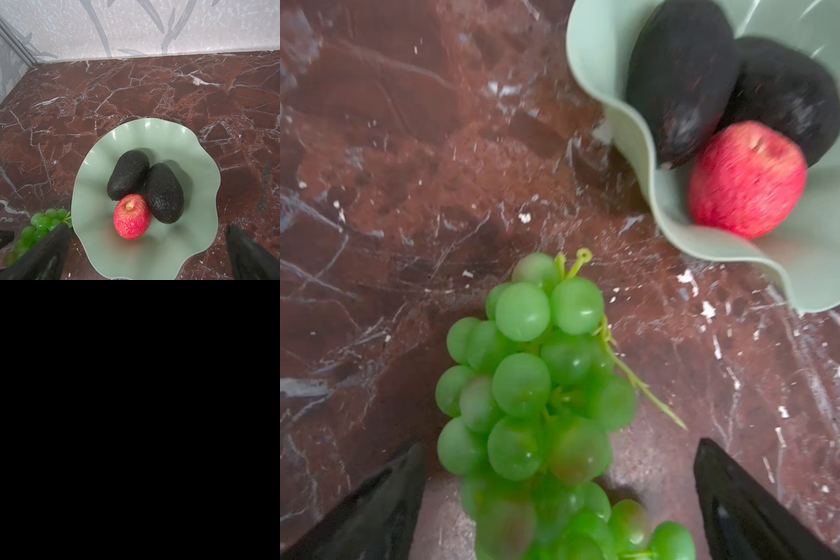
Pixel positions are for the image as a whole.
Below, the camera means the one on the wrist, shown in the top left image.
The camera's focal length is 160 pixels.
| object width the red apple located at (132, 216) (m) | 0.054 |
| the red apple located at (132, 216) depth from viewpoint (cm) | 22.5 |
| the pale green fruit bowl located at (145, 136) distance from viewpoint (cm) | 29.9 |
